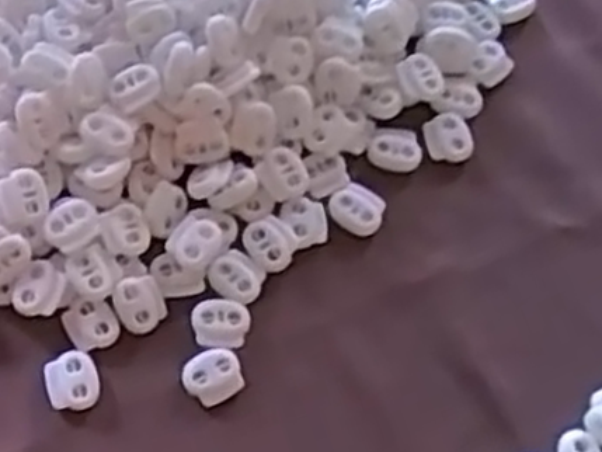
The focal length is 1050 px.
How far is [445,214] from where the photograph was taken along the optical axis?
445 mm

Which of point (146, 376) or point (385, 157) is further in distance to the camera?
point (385, 157)

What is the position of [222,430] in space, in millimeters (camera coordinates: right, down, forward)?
(-30, 77, 396)

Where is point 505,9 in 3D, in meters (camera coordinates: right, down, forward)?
(0.090, -0.097, 0.484)

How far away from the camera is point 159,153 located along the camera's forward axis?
0.425 meters

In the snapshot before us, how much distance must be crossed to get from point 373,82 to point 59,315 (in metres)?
0.165

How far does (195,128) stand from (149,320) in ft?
0.264

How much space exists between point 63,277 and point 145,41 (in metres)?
0.104

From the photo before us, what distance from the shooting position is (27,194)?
1.311ft

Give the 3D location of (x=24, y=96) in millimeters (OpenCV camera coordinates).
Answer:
(-110, -52, 406)

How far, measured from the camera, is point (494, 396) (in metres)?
0.414

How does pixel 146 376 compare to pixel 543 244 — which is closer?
pixel 146 376

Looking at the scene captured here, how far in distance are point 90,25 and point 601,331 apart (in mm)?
238

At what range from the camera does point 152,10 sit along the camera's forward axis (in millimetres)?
429

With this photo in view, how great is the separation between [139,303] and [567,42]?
22.9 centimetres

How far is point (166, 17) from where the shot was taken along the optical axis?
430 mm

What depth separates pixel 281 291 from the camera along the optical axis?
0.418 meters

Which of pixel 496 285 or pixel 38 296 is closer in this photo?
pixel 38 296

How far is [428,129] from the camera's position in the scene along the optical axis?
0.453m

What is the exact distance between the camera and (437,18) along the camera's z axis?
1.529ft

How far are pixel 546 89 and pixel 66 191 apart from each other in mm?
214
